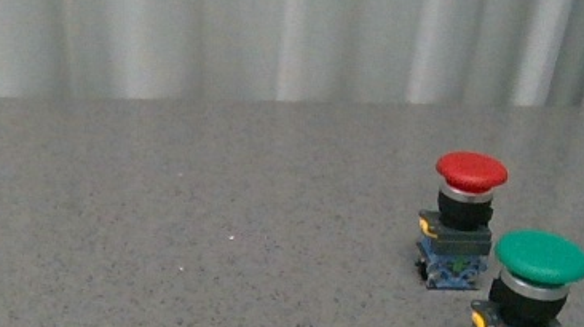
In OpenGL-style texture coordinates with v = 0 at the bottom of the image, which has the smaller v, the red-capped button at (468, 171) or the green-capped button at (535, 256)?
The green-capped button
Which edge of the photo, right or left, is the red-capped button at (468, 171) nearer to?
Right
To look directly at the green-capped button at (535, 256), should a person facing the camera head-on turn right or left?
Left
If a level laser beam moves downward across the image from its top, which of the red-capped button at (468, 171) or the green-capped button at (535, 256) does it cross first?
The red-capped button
